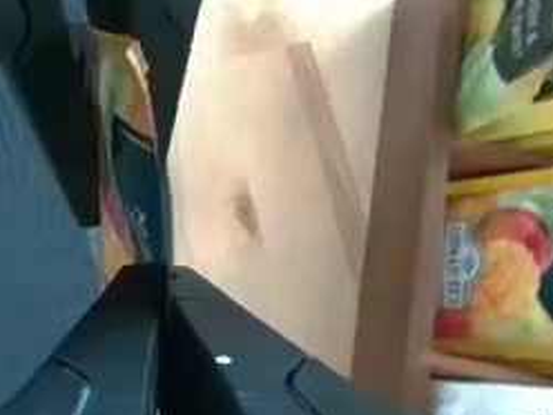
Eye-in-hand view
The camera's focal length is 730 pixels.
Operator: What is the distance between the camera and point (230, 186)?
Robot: 0.301 m
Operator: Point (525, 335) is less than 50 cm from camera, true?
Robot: yes
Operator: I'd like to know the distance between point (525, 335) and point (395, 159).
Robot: 0.079 m
